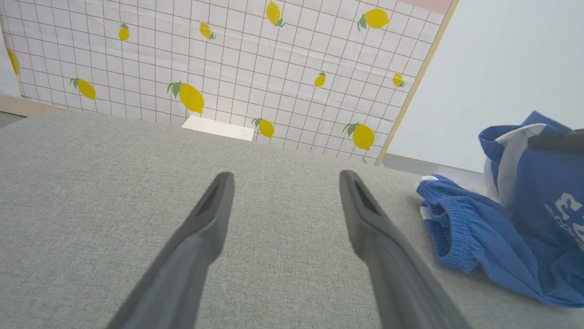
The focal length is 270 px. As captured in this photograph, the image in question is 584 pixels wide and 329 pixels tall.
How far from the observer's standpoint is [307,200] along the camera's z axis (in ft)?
0.978

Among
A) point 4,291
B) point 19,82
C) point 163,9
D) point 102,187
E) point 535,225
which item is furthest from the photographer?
point 19,82

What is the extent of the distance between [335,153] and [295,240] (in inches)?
28.93

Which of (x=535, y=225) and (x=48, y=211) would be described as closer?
(x=48, y=211)

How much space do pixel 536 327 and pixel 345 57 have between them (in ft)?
2.380

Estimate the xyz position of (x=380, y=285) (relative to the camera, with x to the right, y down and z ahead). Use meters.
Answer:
(0.024, 0.032, 0.073)

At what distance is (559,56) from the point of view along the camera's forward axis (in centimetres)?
96.1

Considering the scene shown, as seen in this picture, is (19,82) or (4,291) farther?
(19,82)

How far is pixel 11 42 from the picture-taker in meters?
0.717

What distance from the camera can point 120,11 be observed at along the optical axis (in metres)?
0.693

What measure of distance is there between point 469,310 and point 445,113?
1.013 meters

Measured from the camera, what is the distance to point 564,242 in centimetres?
25.3

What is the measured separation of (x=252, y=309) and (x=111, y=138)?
270mm

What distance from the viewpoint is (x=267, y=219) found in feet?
0.842

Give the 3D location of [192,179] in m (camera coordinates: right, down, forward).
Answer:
(-0.106, 0.015, 0.279)

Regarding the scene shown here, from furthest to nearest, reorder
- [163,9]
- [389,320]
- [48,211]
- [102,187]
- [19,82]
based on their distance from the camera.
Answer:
1. [19,82]
2. [163,9]
3. [102,187]
4. [48,211]
5. [389,320]

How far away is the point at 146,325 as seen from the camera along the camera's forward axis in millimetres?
53

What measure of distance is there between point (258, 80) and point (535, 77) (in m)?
1.030

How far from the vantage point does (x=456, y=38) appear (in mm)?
919

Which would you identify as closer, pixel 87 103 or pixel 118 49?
pixel 118 49

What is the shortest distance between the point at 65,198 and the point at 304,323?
0.741ft

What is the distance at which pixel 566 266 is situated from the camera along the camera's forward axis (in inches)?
9.69

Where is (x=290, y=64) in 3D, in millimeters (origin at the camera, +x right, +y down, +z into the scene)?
(-6, -302, 795)
